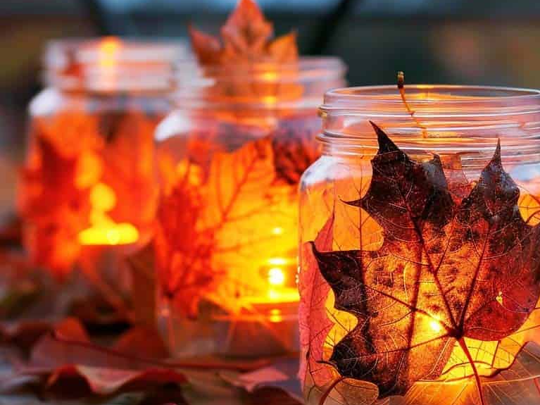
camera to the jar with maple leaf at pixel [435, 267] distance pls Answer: 55.3 cm
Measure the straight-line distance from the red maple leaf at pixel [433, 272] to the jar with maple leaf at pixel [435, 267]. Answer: 0.2 cm
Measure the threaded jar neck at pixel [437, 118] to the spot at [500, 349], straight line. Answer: 8.4 cm
